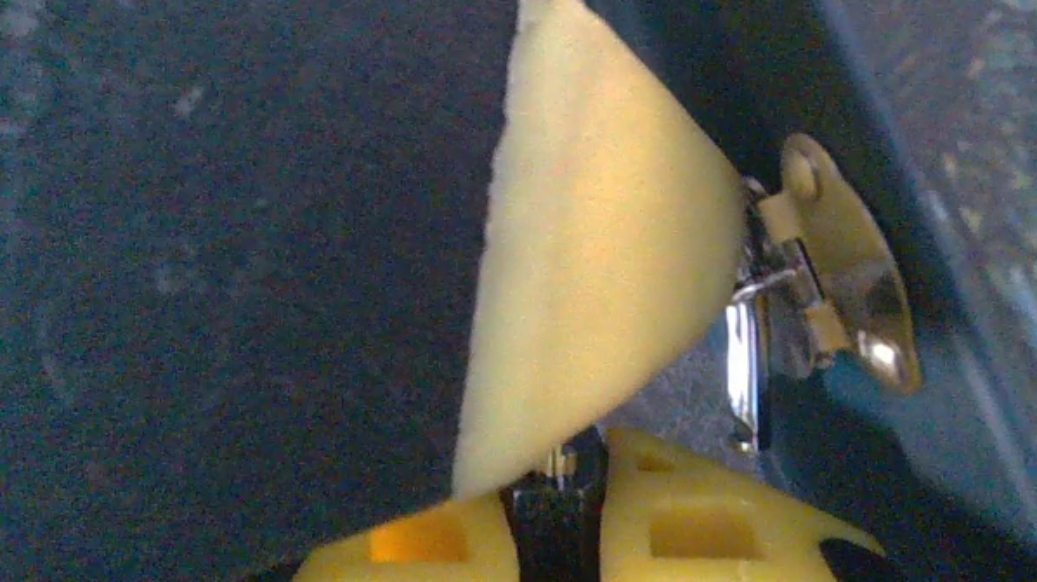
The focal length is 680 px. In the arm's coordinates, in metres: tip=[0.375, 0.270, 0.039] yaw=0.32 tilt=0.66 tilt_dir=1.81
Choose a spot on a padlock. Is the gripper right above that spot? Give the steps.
Padlock: pixel (559, 501)
Where the gripper would land: (564, 463)
Gap right in the image ≈ -0.002 m
Gap up in the image ≈ 0.000 m
Image right, in the arm's axes = (cos(yaw), sin(yaw)) = (cos(0.32), sin(0.32)) = (0.949, 0.315)
Image up, in the arm's axes = (-sin(yaw), cos(yaw)) = (-0.315, 0.949)
Move = gap right * image right + gap up * image up = -0.002 * (0.949, 0.315) + 0.000 * (-0.315, 0.949) = (-0.002, -0.001) m
Target = tip + move = (0.375, 0.270) + (-0.002, -0.001) = (0.373, 0.269) m
Length of the move = sqrt((-0.002)^2 + (-0.001)^2) = 0.002 m
Lined up (within 0.02 m)? 0.002 < 0.02, so yes
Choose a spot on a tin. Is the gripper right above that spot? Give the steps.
Tin: pixel (971, 59)
Where the gripper would land: (564, 463)
Gap right in the image ≈ 0.025 m
Gap up in the image ≈ 0.036 m
Image right, in the arm's axes = (cos(yaw), sin(yaw)) = (cos(0.32), sin(0.32)) = (0.949, 0.315)
Image up, in the arm's axes = (-sin(yaw), cos(yaw)) = (-0.315, 0.949)
Move = gap right * image right + gap up * image up = 0.025 * (0.949, 0.315) + 0.036 * (-0.315, 0.949) = (0.012, 0.042) m
Target = tip + move = (0.375, 0.270) + (0.012, 0.042) = (0.387, 0.312) m
Length of the move = sqrt(0.012^2 + 0.042^2) = 0.044 m
Lined up (within 0.02 m)? 0.044 >= 0.02, so no
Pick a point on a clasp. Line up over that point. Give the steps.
Clasp: pixel (841, 293)
Where the gripper would land: (564, 463)
Gap right in the image ≈ 0.023 m
Gap up in the image ≈ 0.021 m
Image right, in the arm's axes = (cos(yaw), sin(yaw)) = (cos(0.32), sin(0.32)) = (0.949, 0.315)
Image up, in the arm's axes = (-sin(yaw), cos(yaw)) = (-0.315, 0.949)
Move = gap right * image right + gap up * image up = 0.023 * (0.949, 0.315) + 0.021 * (-0.315, 0.949) = (0.015, 0.027) m
Target = tip + move = (0.375, 0.270) + (0.015, 0.027) = (0.390, 0.297) m
Length of the move = sqrt(0.015^2 + 0.027^2) = 0.031 m
Already lined up (within 0.02 m)? 0.031 >= 0.02, so no
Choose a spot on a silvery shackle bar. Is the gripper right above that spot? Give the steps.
Silvery shackle bar: pixel (746, 380)
Where the gripper would land: (564, 463)
Gap right in the image ≈ 0.021 m
Gap up in the image ≈ 0.012 m
Image right, in the arm's axes = (cos(yaw), sin(yaw)) = (cos(0.32), sin(0.32)) = (0.949, 0.315)
Image up, in the arm's axes = (-sin(yaw), cos(yaw)) = (-0.315, 0.949)
Move = gap right * image right + gap up * image up = 0.021 * (0.949, 0.315) + 0.012 * (-0.315, 0.949) = (0.016, 0.018) m
Target = tip + move = (0.375, 0.270) + (0.016, 0.018) = (0.391, 0.288) m
Length of the move = sqrt(0.016^2 + 0.018^2) = 0.024 m
Lined up (within 0.02 m)? 0.024 >= 0.02, so no
